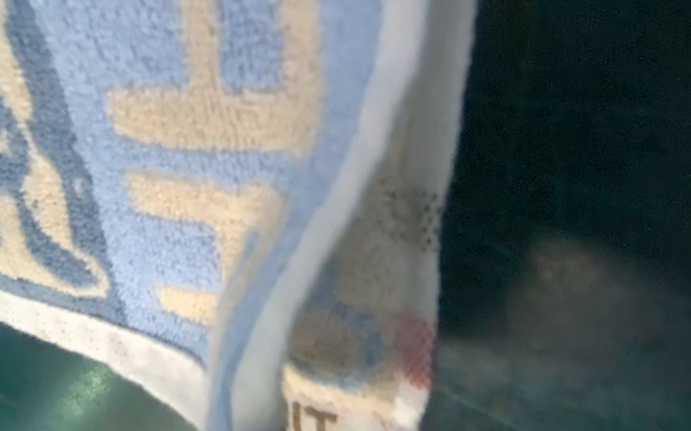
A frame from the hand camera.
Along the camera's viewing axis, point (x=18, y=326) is 118mm out.
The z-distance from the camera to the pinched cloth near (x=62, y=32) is 69mm.
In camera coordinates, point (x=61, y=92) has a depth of 75mm.
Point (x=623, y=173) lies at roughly 72mm from the camera.
